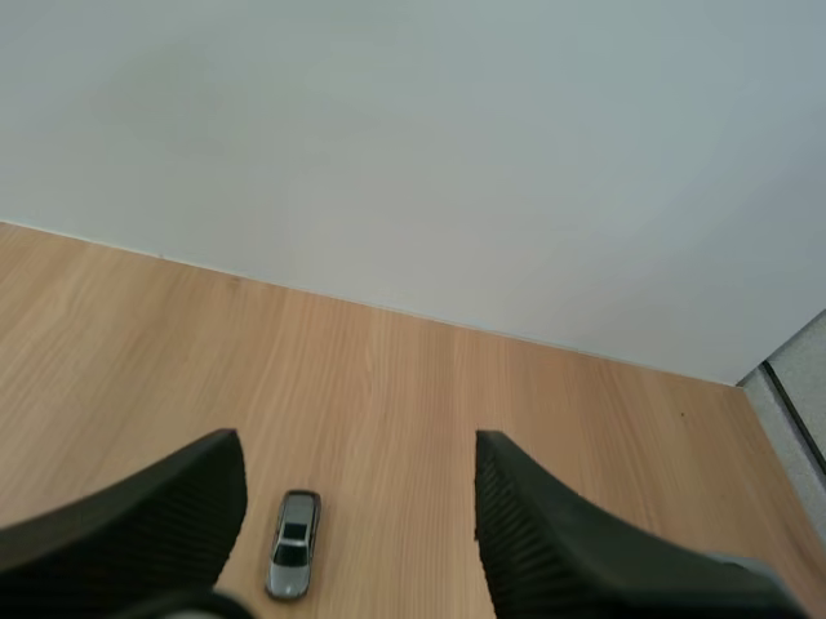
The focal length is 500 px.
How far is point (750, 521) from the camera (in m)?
0.429
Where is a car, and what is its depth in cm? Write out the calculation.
Position in the image: (300, 515)
Edges: (273, 541), (313, 548)
Size in the image = √((313 − 273)² + (548 − 541)²) = 41 px
True size ≈ 2.4 cm
Depth = focal length × true size / size in the image = 500 × 2.4 / 41 = 29.3 cm
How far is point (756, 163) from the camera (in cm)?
36.2
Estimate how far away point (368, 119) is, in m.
0.356
